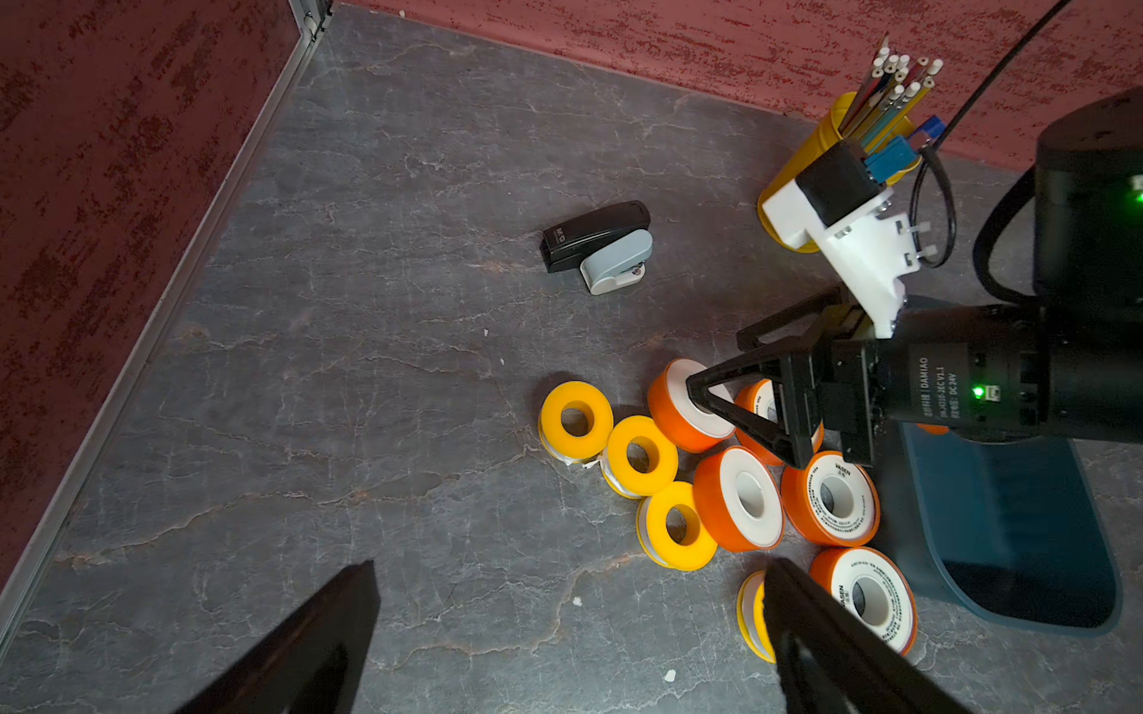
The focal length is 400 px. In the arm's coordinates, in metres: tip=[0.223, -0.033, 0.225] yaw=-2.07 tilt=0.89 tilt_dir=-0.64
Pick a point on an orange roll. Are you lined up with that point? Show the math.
Orange roll: pixel (692, 427)
Where the gripper would land if lowered vertically: (516, 553)
Offset right in the picture: about 0.126 m
Offset up in the picture: about 0.081 m
Picture right, in the arm's axes = (cos(yaw), sin(yaw)) = (cos(-2.07), sin(-2.07)) = (-0.479, -0.878)
Picture up, in the arm's axes = (-sin(yaw), cos(yaw)) = (0.878, -0.479)
Move = offset right * picture right + offset up * picture up = 0.126 * (-0.479, -0.878) + 0.081 * (0.878, -0.479) = (0.011, -0.149) m
Goal = tip + move = (0.223, -0.033) + (0.011, -0.149) = (0.234, -0.182) m
Length of the move = sqrt(0.011^2 + (-0.149)^2) = 0.149 m
Lined up (within 0.02 m)? 0.149 >= 0.02, so no
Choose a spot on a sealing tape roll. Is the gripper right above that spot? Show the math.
Sealing tape roll: pixel (736, 489)
Where the gripper would land if lowered vertically: (516, 553)
Offset right in the picture: about 0.156 m
Offset up in the picture: about 0.040 m
Picture right, in the arm's axes = (cos(yaw), sin(yaw)) = (cos(-2.07), sin(-2.07)) = (-0.479, -0.878)
Picture up, in the arm's axes = (-sin(yaw), cos(yaw)) = (0.878, -0.479)
Move = offset right * picture right + offset up * picture up = 0.156 * (-0.479, -0.878) + 0.040 * (0.878, -0.479) = (-0.040, -0.156) m
Goal = tip + move = (0.223, -0.033) + (-0.040, -0.156) = (0.183, -0.189) m
Length of the move = sqrt((-0.040)^2 + (-0.156)^2) = 0.161 m
Lined up (within 0.02 m)? 0.161 >= 0.02, so no
